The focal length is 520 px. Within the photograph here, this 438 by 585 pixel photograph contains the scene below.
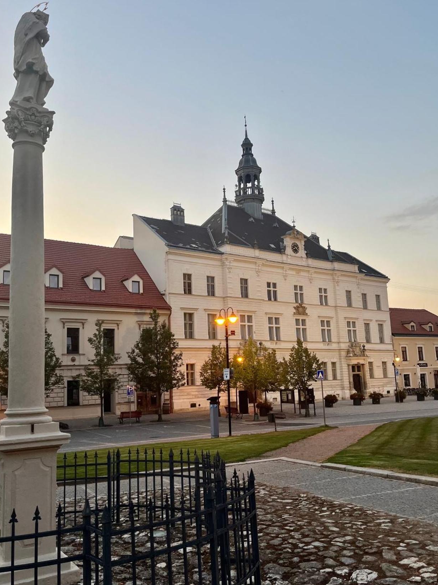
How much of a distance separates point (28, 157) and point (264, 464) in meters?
10.8

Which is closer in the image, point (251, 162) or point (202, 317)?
point (202, 317)

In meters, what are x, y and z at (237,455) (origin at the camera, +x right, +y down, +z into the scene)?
(0.59, 5.06, 16.31)

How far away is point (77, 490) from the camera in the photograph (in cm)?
1199

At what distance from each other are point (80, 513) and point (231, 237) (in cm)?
4040

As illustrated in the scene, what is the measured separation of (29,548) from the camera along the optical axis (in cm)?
630

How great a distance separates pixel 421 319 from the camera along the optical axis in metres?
70.6

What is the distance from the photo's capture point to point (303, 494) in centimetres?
1044

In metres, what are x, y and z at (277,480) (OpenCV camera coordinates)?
(1.35, 4.35, 12.14)

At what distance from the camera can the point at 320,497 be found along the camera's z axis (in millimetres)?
10128

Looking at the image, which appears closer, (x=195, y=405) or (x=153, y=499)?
(x=153, y=499)

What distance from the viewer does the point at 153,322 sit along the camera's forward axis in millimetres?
40392

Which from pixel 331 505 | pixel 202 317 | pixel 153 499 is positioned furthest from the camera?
pixel 202 317

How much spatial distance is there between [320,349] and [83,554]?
164ft

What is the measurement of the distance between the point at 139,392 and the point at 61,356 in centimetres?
702

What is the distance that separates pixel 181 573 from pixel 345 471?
7432 millimetres

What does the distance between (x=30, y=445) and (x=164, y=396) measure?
3544cm

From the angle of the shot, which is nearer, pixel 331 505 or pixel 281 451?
pixel 331 505

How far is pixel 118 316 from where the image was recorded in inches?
1562

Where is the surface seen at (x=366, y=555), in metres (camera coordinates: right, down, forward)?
(1.86, 3.31, 6.64)

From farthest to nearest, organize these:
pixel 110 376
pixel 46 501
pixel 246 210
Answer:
pixel 246 210 → pixel 110 376 → pixel 46 501

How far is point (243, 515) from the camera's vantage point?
7022mm

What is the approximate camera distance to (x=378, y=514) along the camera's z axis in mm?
8694
